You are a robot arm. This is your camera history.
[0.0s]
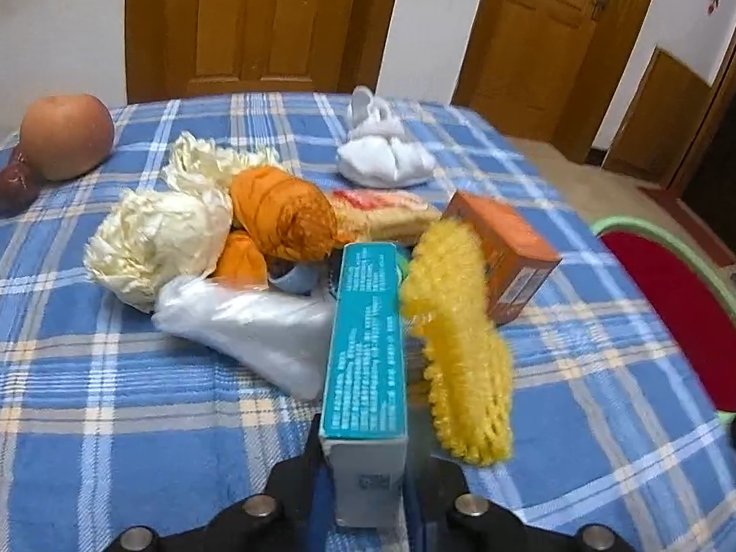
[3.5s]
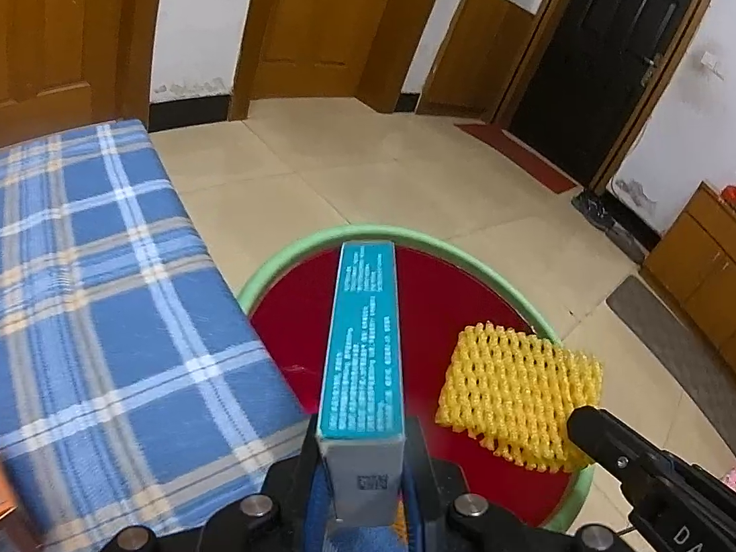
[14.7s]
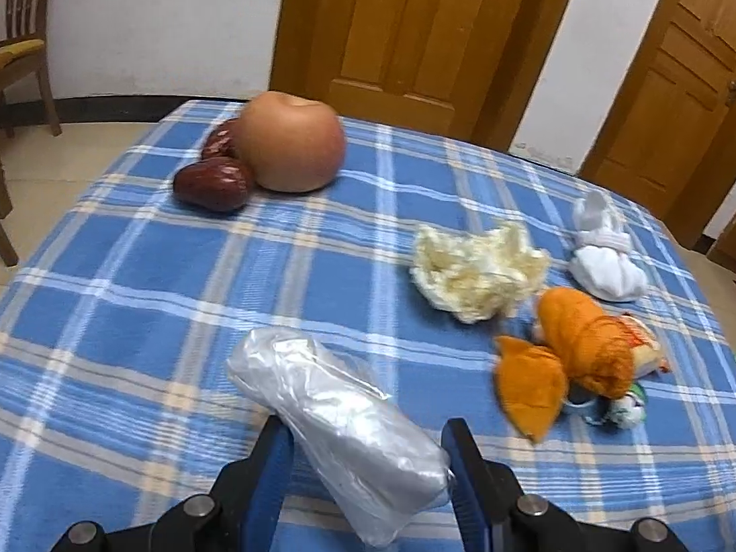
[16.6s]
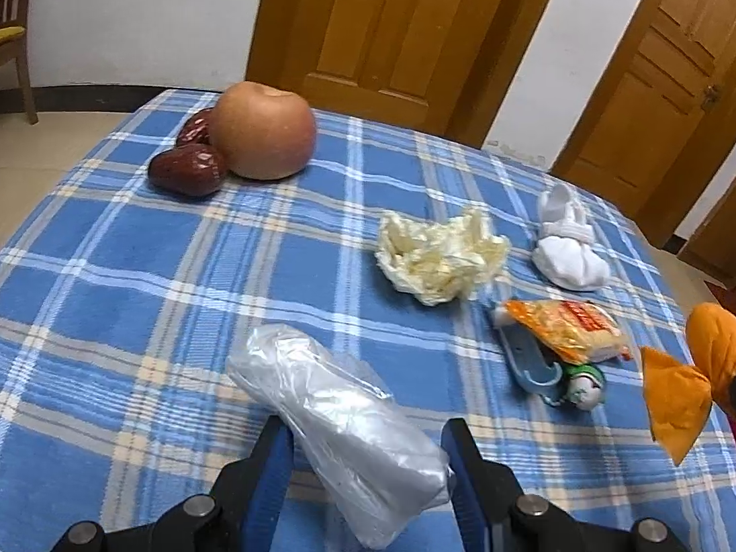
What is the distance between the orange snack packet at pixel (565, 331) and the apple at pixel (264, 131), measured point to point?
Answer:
20.9 centimetres.
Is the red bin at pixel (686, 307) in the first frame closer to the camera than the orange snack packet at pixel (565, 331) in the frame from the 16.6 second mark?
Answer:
No.
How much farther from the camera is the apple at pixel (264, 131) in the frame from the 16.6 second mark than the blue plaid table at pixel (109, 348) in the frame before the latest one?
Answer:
6.8 centimetres.
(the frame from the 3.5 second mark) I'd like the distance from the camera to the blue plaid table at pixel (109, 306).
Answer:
17.7 centimetres.
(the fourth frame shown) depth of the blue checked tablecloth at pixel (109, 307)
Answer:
17.0 centimetres.
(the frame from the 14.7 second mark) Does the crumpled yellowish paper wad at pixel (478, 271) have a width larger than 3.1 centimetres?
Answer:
Yes.
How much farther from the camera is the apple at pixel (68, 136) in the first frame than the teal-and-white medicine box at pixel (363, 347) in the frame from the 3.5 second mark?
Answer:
9.7 centimetres.
